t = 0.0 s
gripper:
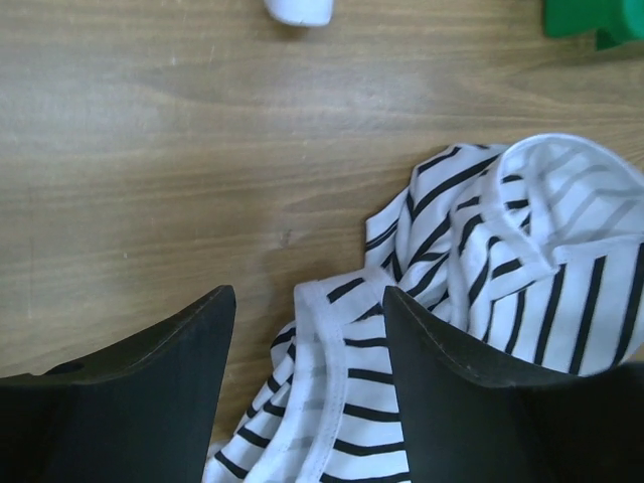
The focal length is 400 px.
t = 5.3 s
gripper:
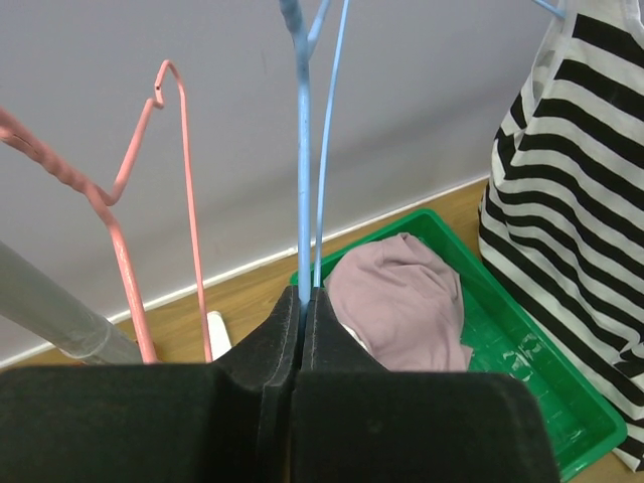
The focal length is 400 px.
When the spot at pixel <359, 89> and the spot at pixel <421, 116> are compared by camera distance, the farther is the spot at pixel <421, 116>.
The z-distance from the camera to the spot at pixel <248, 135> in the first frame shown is 20.5 cm.
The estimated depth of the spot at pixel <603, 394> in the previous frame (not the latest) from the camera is 3.7 cm.
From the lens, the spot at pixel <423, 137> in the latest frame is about 57.8 cm away.
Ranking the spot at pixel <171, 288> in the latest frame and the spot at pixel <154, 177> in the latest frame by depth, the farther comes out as the spot at pixel <171, 288> in the latest frame.
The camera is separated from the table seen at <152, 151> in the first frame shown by 19.1 cm.
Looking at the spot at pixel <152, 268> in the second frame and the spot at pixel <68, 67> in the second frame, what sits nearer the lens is the spot at pixel <68, 67> in the second frame.
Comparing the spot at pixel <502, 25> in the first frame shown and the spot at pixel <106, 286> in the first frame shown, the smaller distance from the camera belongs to the spot at pixel <106, 286> in the first frame shown.
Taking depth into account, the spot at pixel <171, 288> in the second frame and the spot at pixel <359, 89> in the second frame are 41.3 cm apart.
